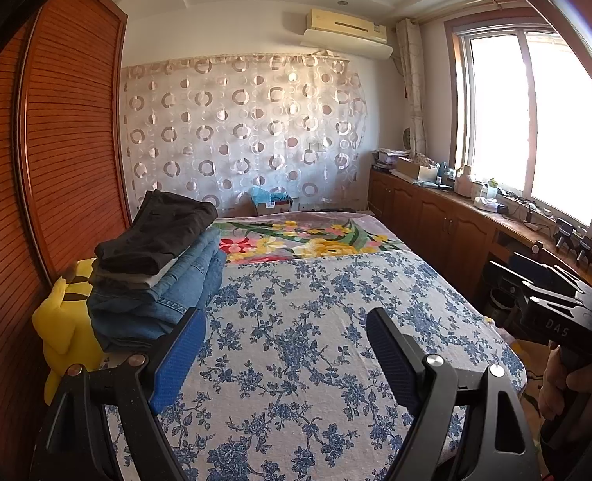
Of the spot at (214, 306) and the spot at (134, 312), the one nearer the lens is the spot at (134, 312).
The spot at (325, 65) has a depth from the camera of 5.9 ft.
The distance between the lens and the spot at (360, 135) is 7.1 ft.
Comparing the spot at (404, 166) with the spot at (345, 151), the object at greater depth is the spot at (345, 151).
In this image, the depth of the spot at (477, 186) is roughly 4.5 ft.
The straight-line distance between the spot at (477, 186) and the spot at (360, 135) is 4.0 ft.
